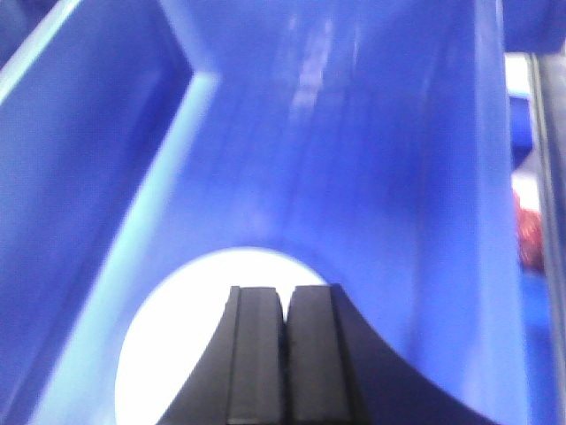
**Question:** What distance separates the point at 437,249 from the camera?
**Answer:** 34.1 cm

**Question:** What distance separates the blue plastic crate @ 354,133 from the camera?
**Answer:** 49.0 cm

**Question:** What distance separates the point at 66,380 from the camera?
**Answer:** 36.0 cm

**Question:** What distance separates the point at 210,119 from the camera?
**Answer:** 52.2 cm

**Question:** What distance separates the round pale plate @ 169,336 from the camera?
**Answer:** 36.3 cm

**Question:** What distance separates the point at 487,240 from the camera?
**Answer:** 23.2 cm

**Question:** Depth reading at the point at 549,285?
**Answer:** 40.7 cm

